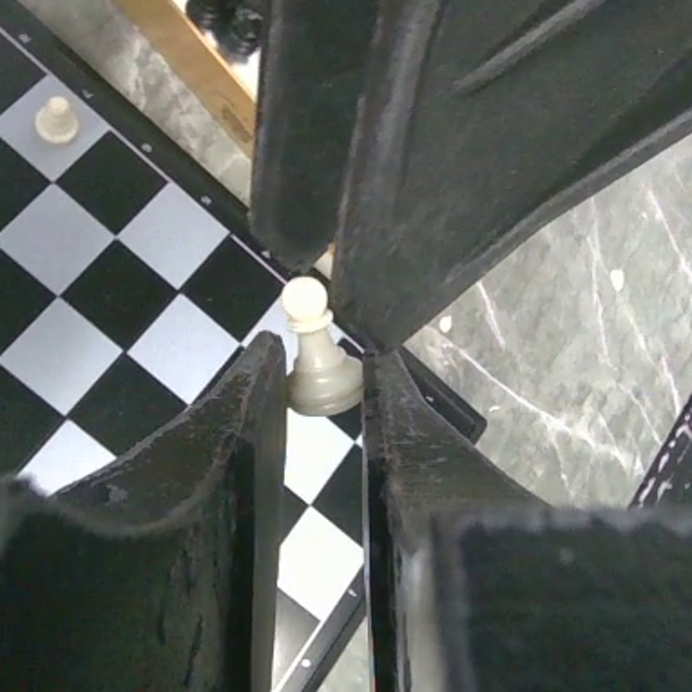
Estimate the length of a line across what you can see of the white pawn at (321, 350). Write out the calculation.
Actual span ≈ 2.5 cm
Opposite edges: (314, 278), (329, 415)
Apparent span = √((329 - 314)² + (415 - 278)²) = 138 px
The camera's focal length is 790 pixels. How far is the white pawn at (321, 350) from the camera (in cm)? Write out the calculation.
Depth = focal length · actual span / apparent span = 790 · 2.5 / 138 = 14.3 cm
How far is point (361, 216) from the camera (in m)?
0.098
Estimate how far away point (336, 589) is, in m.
0.311
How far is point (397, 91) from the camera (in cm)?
9.2
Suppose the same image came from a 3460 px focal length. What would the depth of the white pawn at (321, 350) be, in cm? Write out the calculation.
Depth = focal length · actual span / apparent span = 3460 · 2.5 / 138 = 62.7 cm
